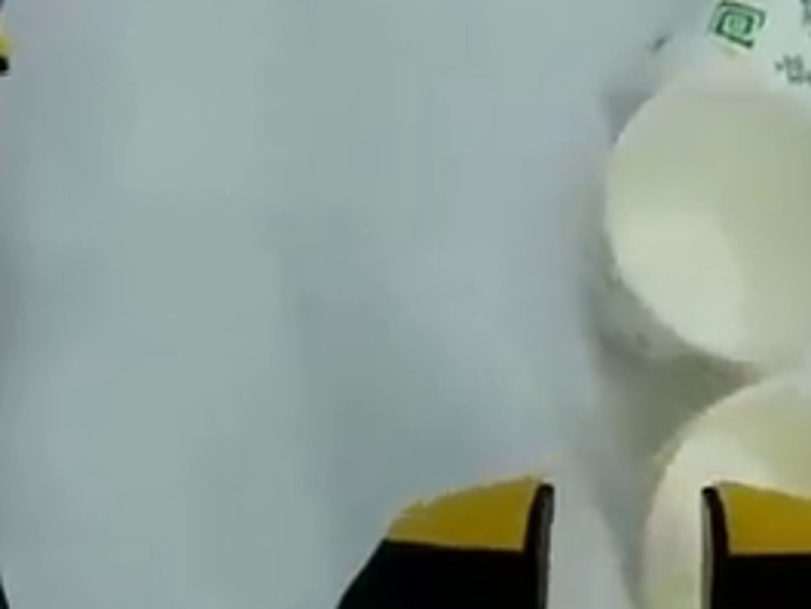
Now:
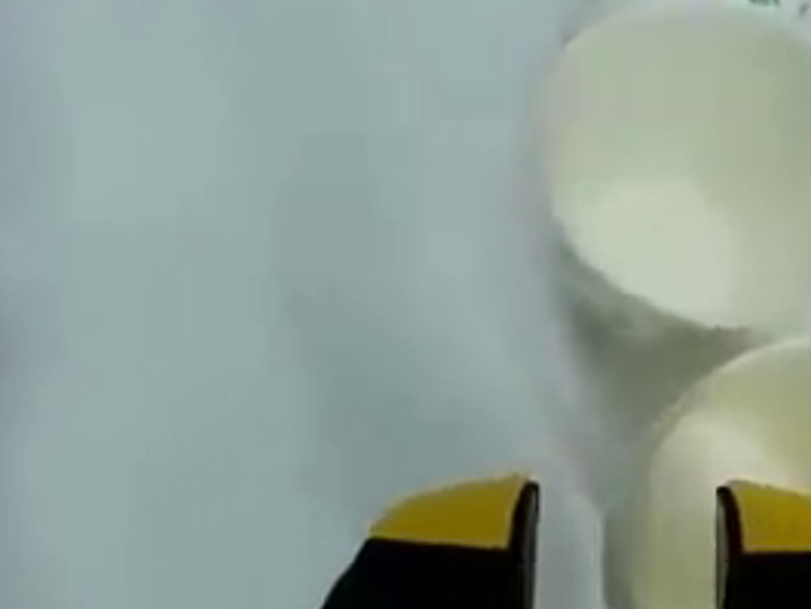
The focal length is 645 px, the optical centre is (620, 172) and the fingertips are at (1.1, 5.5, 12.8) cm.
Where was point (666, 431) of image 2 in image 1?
[673, 451]
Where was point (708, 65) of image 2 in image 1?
[748, 141]
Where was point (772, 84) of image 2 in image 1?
[800, 162]
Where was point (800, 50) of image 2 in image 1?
out of view
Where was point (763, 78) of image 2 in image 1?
[793, 156]
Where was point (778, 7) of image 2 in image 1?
out of view
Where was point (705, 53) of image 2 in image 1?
[748, 131]
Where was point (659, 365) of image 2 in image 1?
[671, 388]
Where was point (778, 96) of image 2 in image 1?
[804, 172]
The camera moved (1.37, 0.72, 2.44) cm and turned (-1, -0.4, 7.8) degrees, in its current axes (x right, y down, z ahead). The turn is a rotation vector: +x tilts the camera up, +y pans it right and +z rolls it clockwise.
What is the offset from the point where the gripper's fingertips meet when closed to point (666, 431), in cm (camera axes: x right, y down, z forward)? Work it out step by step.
Match in image 1: (673, 451)
Lens distortion: too large to triangulate
Depth by eye ~ 12.3 cm
Right of the camera ~ 0.9 cm
Down from the camera ~ 5.2 cm
Offset = (right, down, depth) - fingertips = (0.9, 5.2, 12.3) - (1.1, 5.5, 12.8) = (-0.2, -0.3, -0.5) cm
Is that point where the fingertips would close? yes
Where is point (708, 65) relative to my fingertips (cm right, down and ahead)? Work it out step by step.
Match in image 1: (748, 141)
Lens distortion: small
Corrected for the turn = (748, 141) rotated by (1, 0.4, -7.8) degrees = (747, 112)
Shift in y = 112 - 65 = 47 px
Pixels from centre = 112 - 172 = -60 px
Depth = (focal length * move down - pixels from centre * move ahead) / shift = (645 * 0.72 - (-60) * 2.44) / 47 = (464.4 - (-146.4)) / 47 = 610.8 / 47 = 13.0 cm
Right of the camera = (x - centre x) * depth / focal length = (708 - 620) * 13.0 / 645 = 1.8 cm
Down from the camera = (y - centre y) * depth / focal length = (65 - 172) * 13.0 / 645 = -2.2 cm
Offset = (right, down, depth) - fingertips = (1.8, -2.2, 13.0) - (1.1, 5.5, 12.8) = (0.7, -7.7, 0.2) cm
Is that point where the fingertips would close? no
